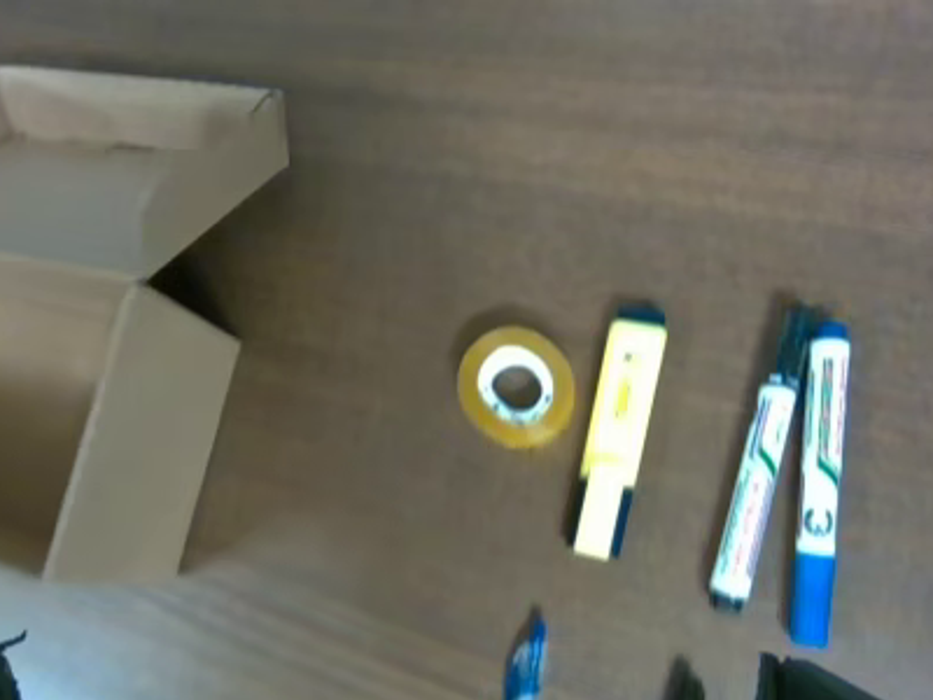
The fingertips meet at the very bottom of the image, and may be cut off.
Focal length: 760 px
Q1. Does the TCP fall short of the blue pen seen at (521,691) after 20 inches along its heading?
A1. No

Q2. The tape roll: nearer than 5 inches to the end effector's fingertips?
A2. No

Q3. how much to nudge the hand left or right for the blue pen seen at (521,691)
Report lengths in inches.
A3. Right: 2.2 inches

Q4. Where does the yellow highlighter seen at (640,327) sit laterally compared with the fingertips? Report lengths in inches.
A4. Right: 4.4 inches

Q5. Robot, how far forward along the gripper's pointing direction is the yellow highlighter from your fingertips? Report lengths in inches.
A5. Approx. 10.5 inches

